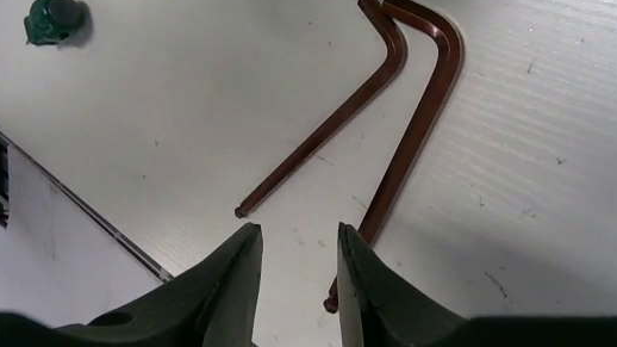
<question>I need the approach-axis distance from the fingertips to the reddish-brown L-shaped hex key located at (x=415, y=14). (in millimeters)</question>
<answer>115 millimeters.</answer>
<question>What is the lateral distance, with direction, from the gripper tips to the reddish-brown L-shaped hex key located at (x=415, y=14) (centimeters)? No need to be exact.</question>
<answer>Right: 5 centimeters.</answer>
